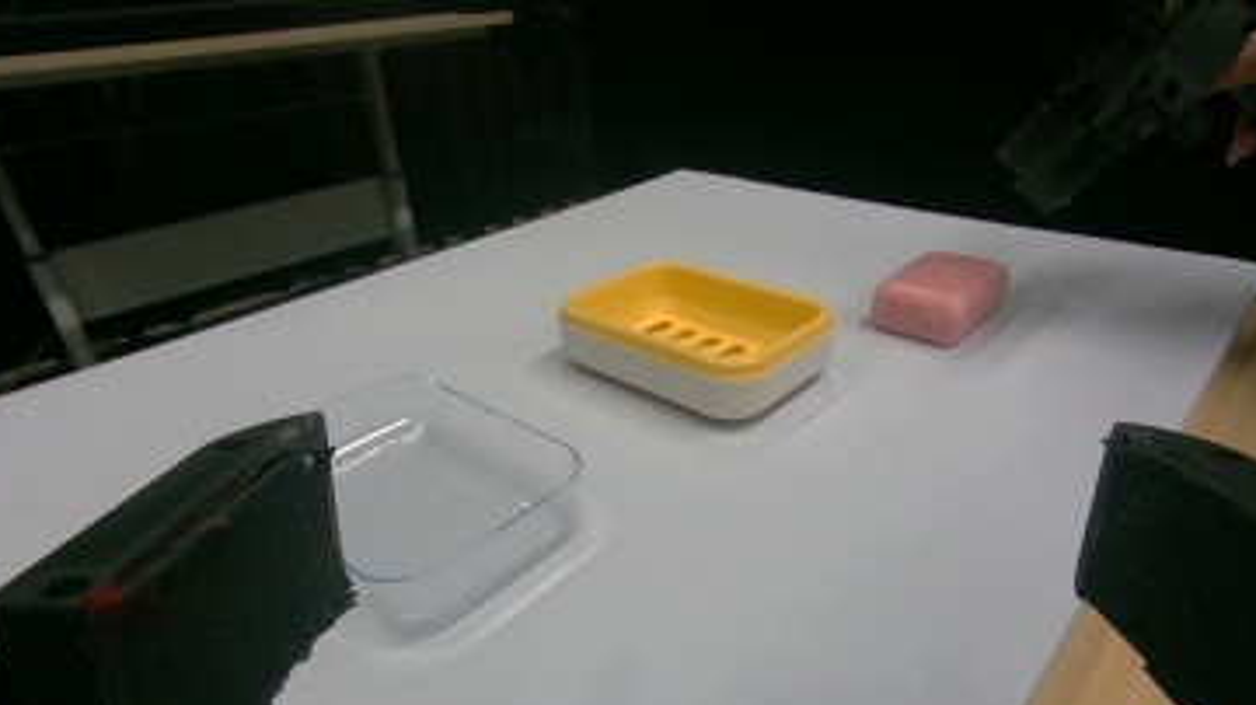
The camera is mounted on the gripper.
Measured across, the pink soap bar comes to seven centimetres.
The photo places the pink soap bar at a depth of forty-two centimetres.
